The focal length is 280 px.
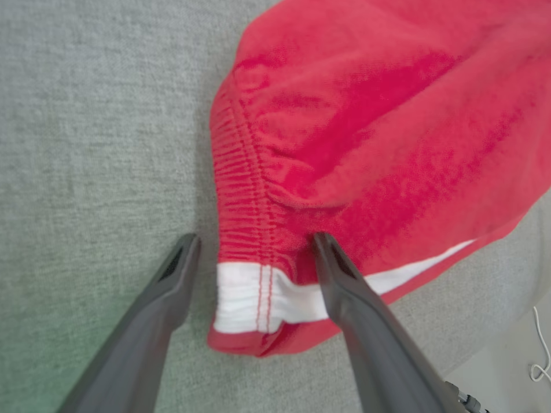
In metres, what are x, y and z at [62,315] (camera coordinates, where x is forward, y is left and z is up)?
(0.074, 0.059, -0.030)

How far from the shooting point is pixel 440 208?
0.518ft

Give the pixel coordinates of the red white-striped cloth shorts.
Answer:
(371, 113)

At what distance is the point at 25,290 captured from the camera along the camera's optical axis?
0.069 m

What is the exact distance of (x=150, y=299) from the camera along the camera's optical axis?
6.9 centimetres

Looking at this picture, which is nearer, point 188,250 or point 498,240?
point 188,250

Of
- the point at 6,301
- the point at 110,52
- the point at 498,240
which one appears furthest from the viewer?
the point at 498,240

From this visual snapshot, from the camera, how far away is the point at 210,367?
3.96 inches

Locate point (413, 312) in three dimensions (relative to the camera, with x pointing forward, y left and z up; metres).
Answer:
(0.169, -0.077, -0.059)

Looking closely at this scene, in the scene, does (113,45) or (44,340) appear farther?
(113,45)

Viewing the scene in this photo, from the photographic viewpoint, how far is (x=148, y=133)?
9.2 centimetres

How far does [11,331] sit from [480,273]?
26.0 centimetres

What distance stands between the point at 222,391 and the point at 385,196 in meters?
0.102

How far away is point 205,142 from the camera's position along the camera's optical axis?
102 millimetres

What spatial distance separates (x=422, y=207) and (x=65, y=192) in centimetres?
15.2

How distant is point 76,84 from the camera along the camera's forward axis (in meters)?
0.084

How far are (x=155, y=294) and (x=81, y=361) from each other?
0.032 metres

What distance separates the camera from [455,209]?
165 mm
